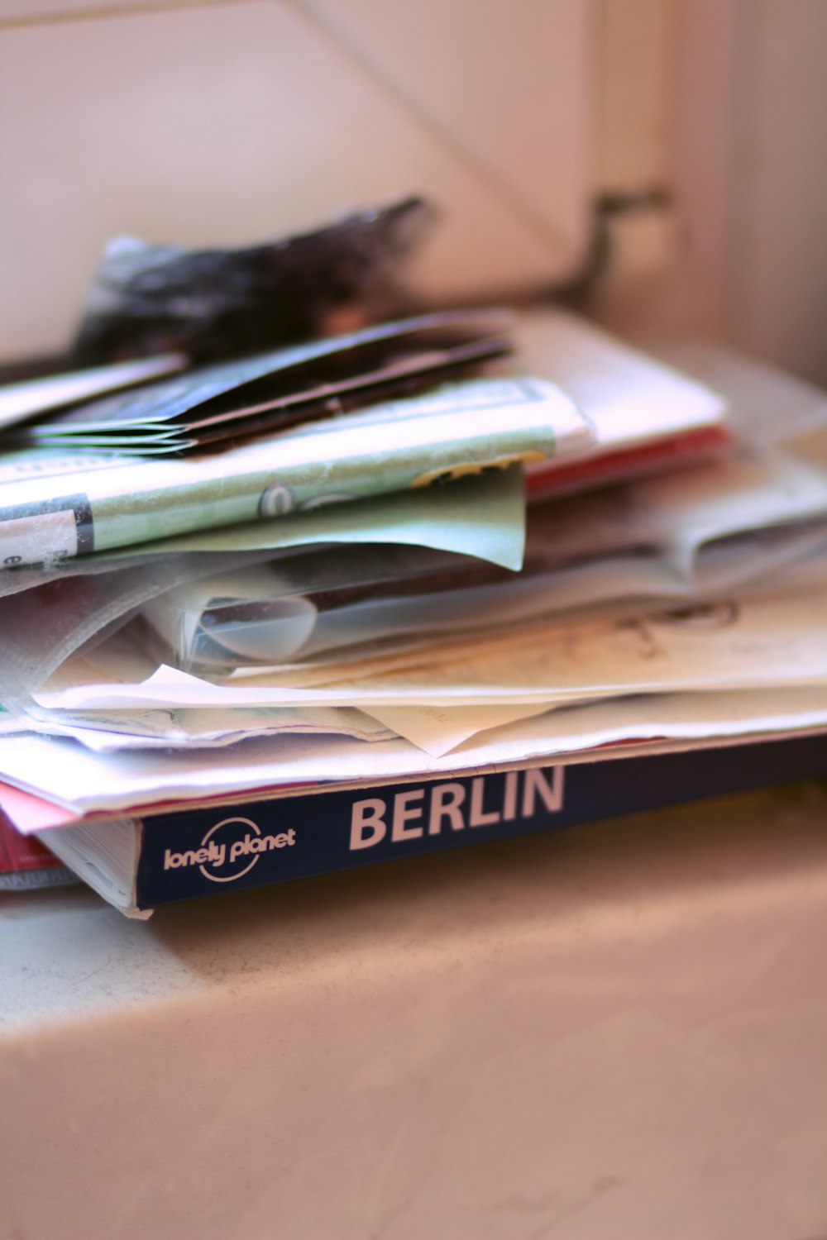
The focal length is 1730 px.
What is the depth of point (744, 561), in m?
0.333
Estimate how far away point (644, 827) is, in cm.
32.3
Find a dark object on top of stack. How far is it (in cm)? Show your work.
Position in the image: (242, 287)
Edge pixels: (81, 326), (432, 217)
Span in pixels = √((432 - 81)² + (326 - 217)²) = 368 px
True span ≈ 7.5 cm
Depth = focal length × true span / span in pixels = 1730 × 7.5 / 368 = 35.3 cm
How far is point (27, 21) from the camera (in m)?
0.342
